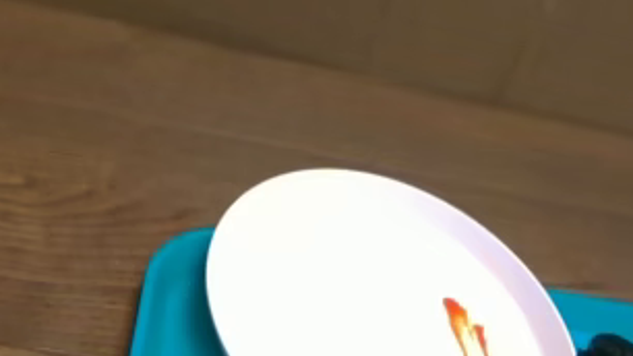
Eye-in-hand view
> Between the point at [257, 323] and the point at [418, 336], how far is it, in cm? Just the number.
8.6
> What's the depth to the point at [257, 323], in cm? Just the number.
32.4
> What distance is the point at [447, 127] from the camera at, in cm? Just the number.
60.2
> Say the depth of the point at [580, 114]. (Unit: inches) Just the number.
27.6
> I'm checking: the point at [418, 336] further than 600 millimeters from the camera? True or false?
False
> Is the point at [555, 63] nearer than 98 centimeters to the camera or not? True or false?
True
